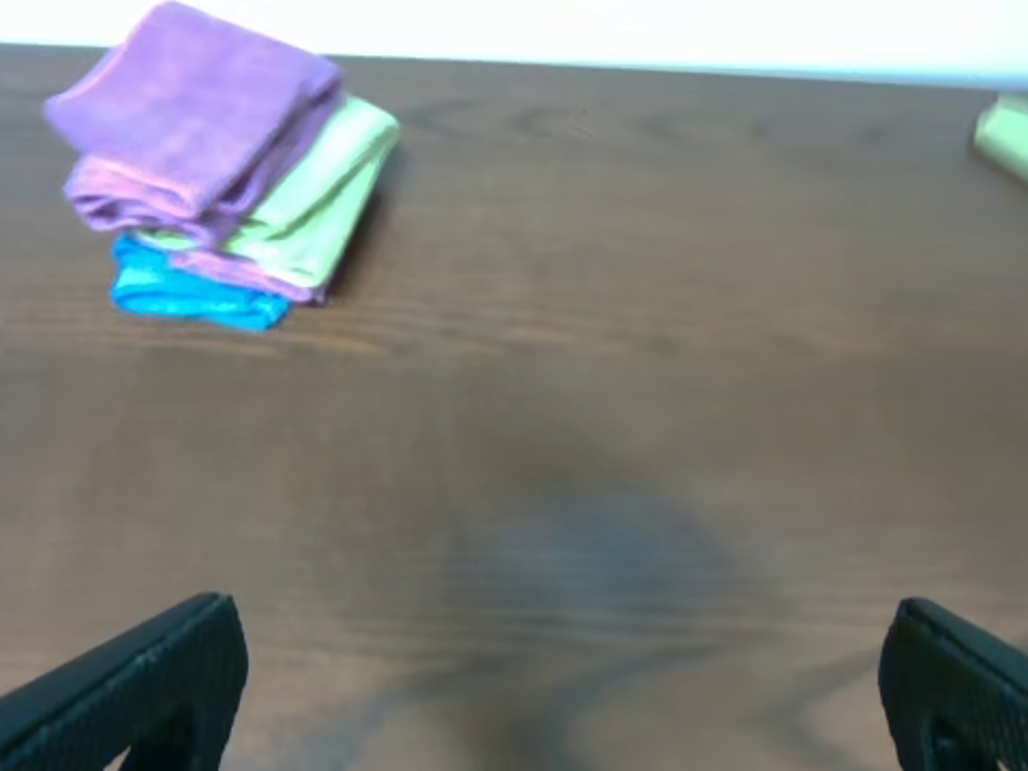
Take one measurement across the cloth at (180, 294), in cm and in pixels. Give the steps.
Physical size ≈ 9.4 cm
Edges: (117, 269), (266, 329)
Apparent size = sqrt((266 - 117)^2 + (329 - 269)^2) = 161 px
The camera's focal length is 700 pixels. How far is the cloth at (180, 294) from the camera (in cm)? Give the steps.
Depth = focal length * physical size / apparent size = 700 * 9.4 / 161 = 40.9 cm
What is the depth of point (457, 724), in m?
0.297
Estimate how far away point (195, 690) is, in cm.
8.6
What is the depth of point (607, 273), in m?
0.471
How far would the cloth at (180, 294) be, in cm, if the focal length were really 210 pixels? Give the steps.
Depth = focal length * physical size / apparent size = 210 * 9.4 / 161 = 12.3 cm
